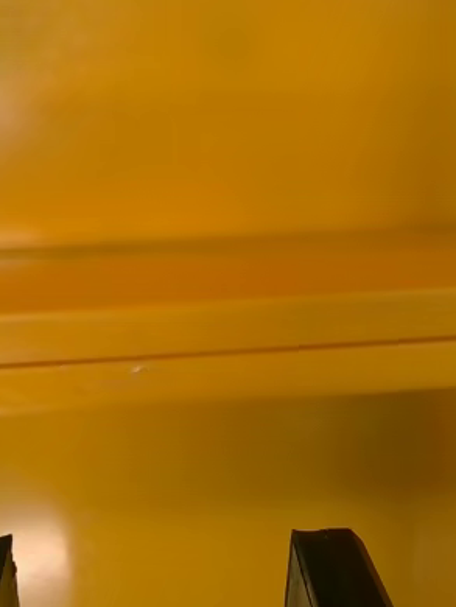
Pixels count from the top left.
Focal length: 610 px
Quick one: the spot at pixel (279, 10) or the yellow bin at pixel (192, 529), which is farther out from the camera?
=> The yellow bin at pixel (192, 529) is farther.
